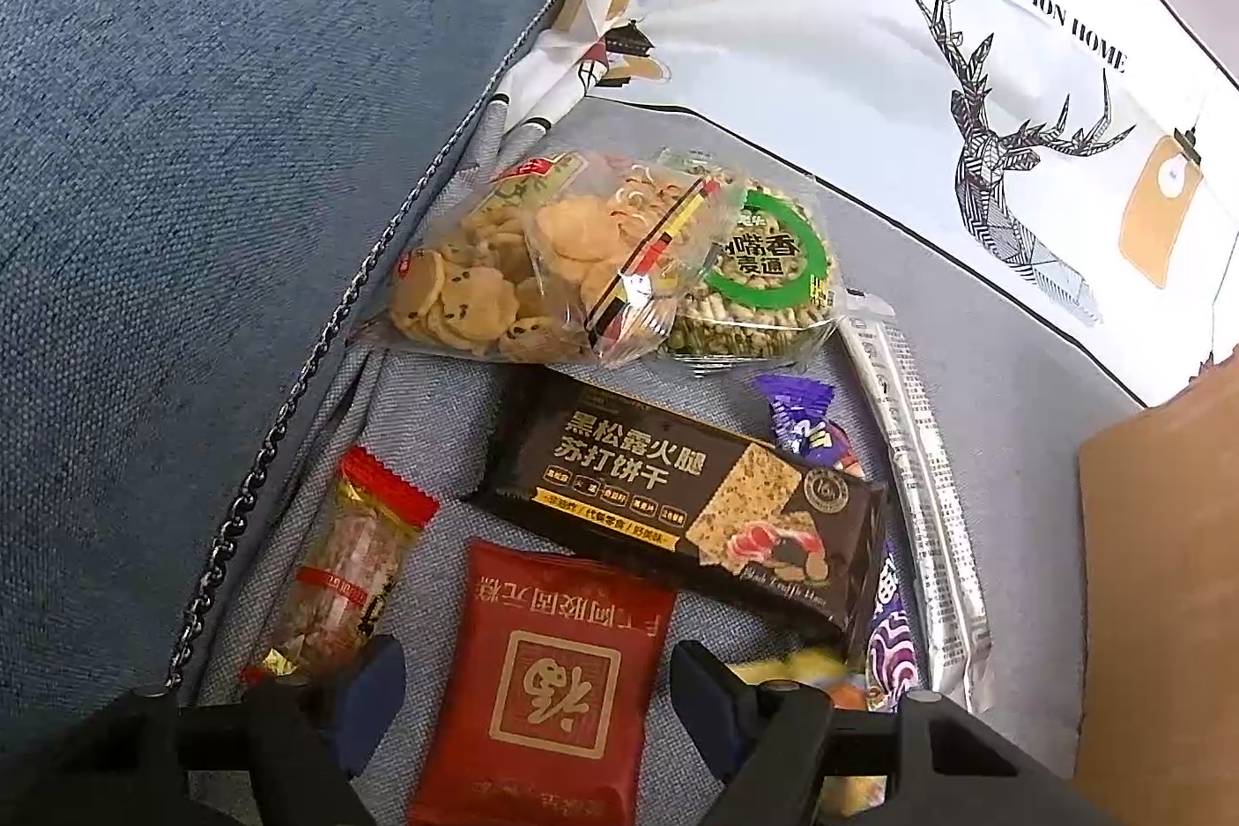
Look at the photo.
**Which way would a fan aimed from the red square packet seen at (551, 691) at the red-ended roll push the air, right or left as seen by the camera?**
left

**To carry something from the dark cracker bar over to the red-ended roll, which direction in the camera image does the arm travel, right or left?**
left

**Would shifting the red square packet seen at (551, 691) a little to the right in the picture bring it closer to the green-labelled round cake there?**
yes

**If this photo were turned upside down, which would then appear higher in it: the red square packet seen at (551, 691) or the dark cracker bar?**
the red square packet

